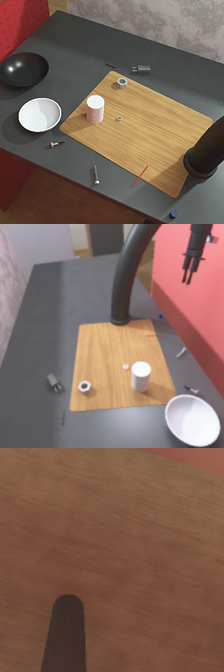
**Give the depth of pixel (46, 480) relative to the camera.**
1147 mm

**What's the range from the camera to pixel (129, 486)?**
1165 mm

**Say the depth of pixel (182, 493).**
1179 mm

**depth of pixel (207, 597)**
1242 mm

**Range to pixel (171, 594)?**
1232 mm

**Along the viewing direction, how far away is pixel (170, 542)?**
1202 mm

